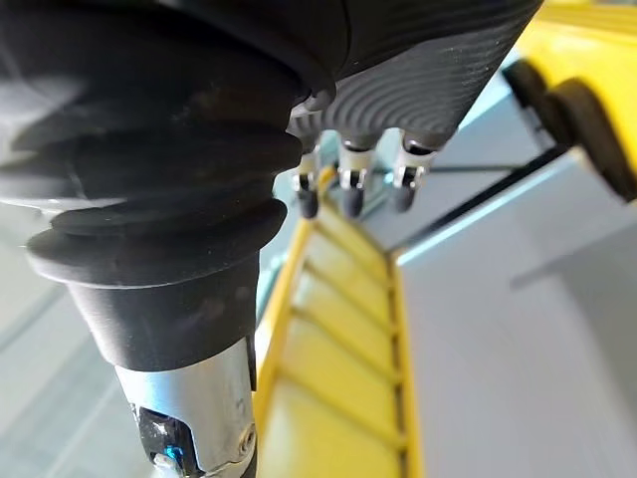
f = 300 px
For the spot at (417, 155) versus the spot at (213, 430), closer to the camera is the spot at (213, 430).
The actual distance between the spot at (210, 457) and the spot at (417, 155) is close to 5.7 inches.
The distance between the lens and the spot at (109, 343) is 2.7 inches.
The distance from the camera to the spot at (499, 43) is 2.8 inches.
The z-distance from the camera to the spot at (240, 334) is 3.1 inches.
